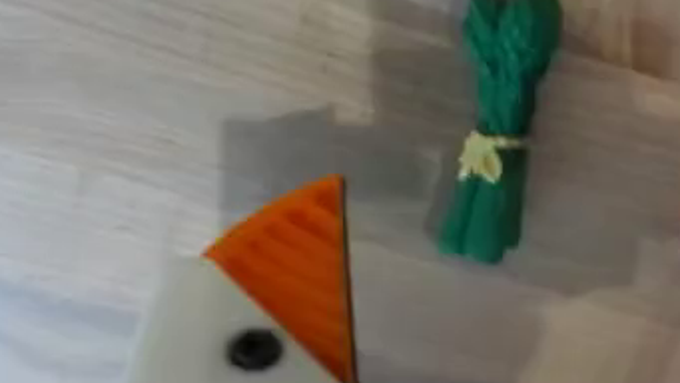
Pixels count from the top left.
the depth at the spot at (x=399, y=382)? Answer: 30.2 centimeters.
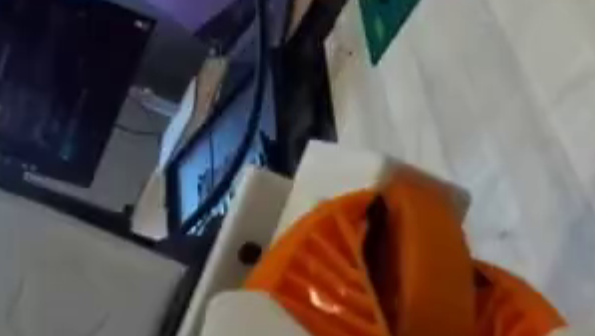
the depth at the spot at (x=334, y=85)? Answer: 77.2 centimeters.
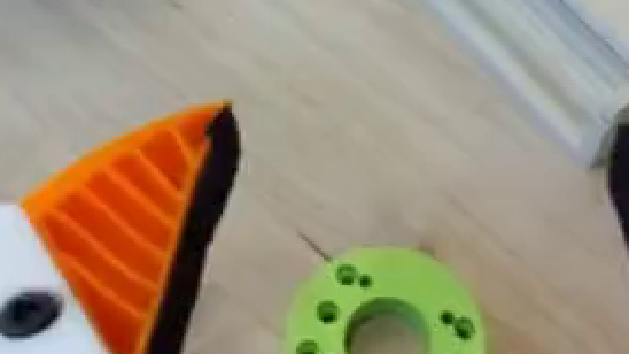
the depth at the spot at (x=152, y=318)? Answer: 14.4 centimeters.
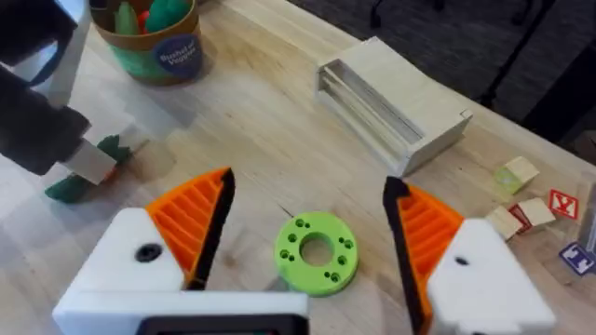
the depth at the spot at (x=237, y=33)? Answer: 58.4 centimeters.
